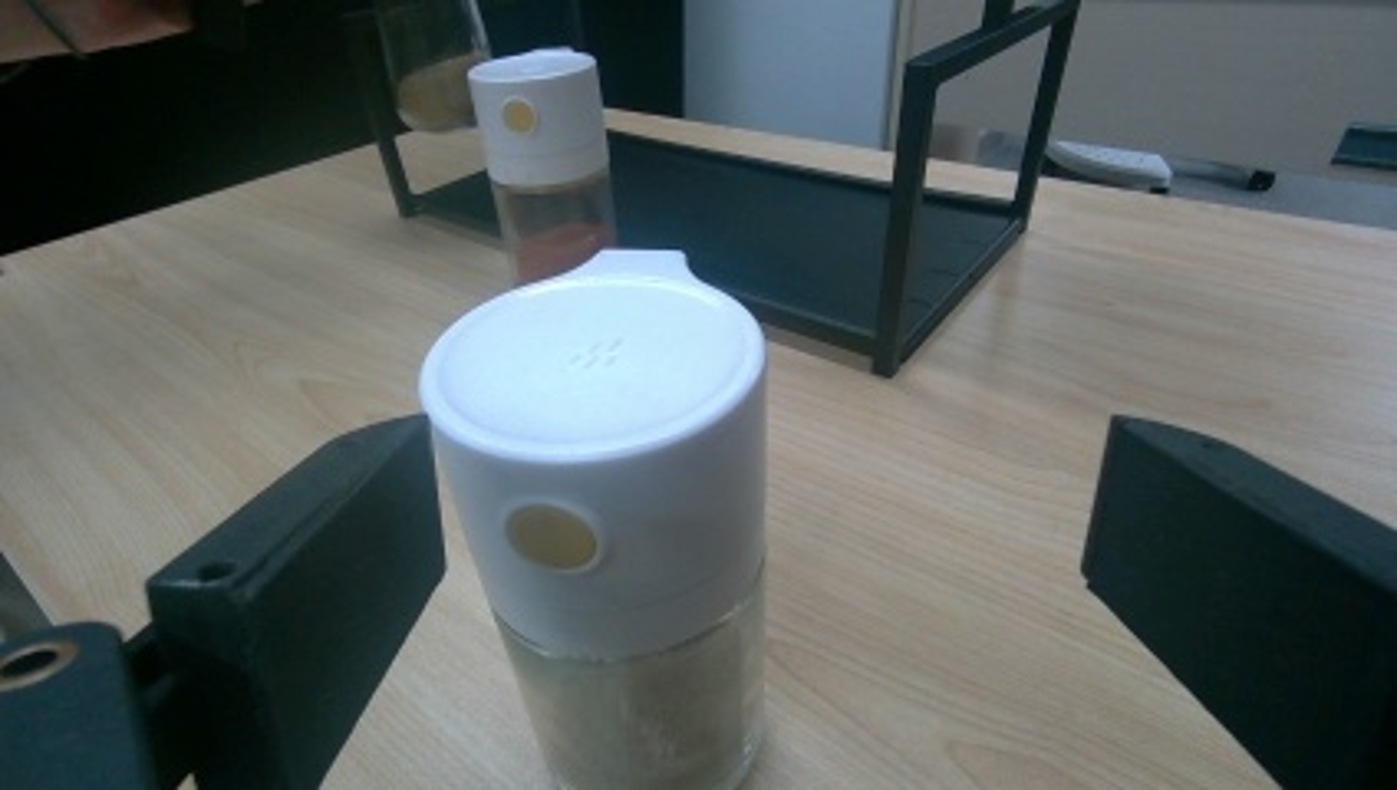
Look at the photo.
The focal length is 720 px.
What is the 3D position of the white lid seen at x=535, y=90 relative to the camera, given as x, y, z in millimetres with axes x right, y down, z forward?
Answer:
(-74, -140, 327)
